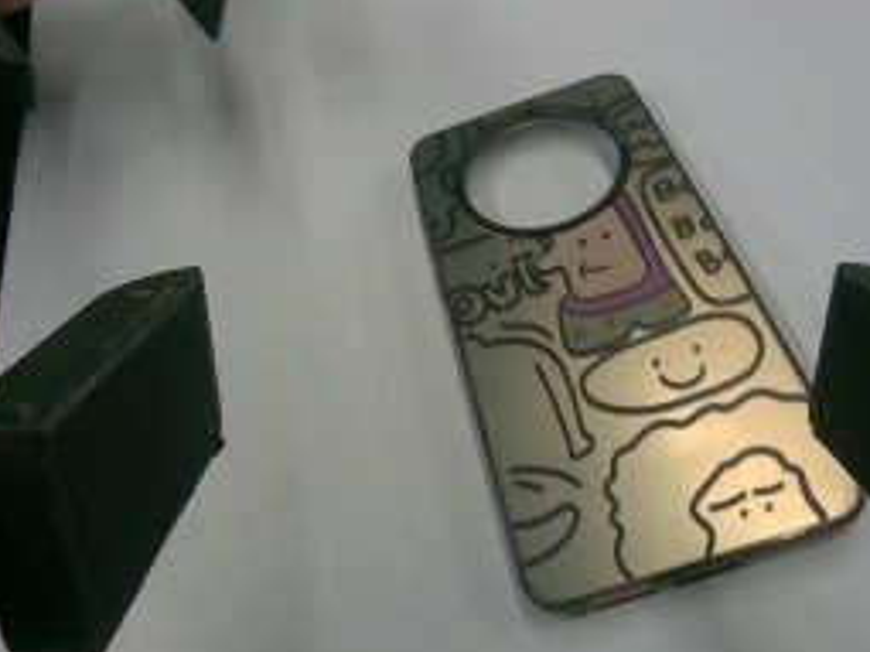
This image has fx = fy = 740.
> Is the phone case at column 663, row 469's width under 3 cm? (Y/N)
N.
